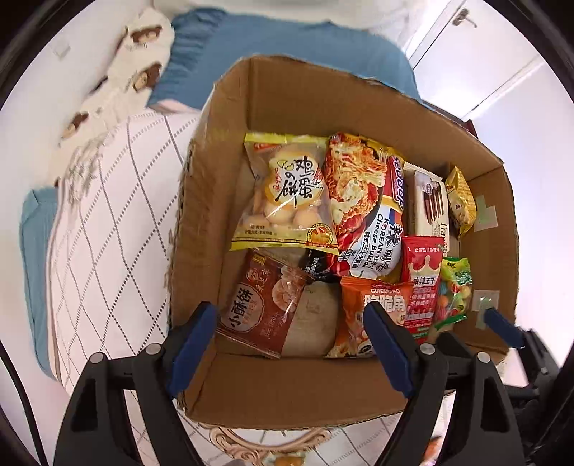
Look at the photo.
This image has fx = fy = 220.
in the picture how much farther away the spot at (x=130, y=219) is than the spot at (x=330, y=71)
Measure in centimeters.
7.0 cm
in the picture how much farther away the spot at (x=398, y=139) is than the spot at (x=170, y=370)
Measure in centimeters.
14.3 cm
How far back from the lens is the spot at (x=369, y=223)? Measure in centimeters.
19.4 cm
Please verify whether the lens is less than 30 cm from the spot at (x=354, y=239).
yep
